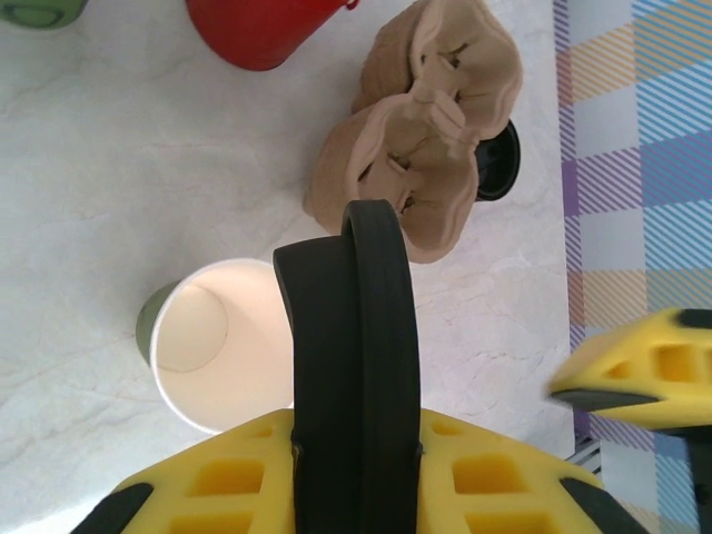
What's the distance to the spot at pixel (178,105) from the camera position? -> 30.8 centimeters
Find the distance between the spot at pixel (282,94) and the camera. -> 35.8 centimeters
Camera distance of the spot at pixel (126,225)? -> 28.7 centimeters
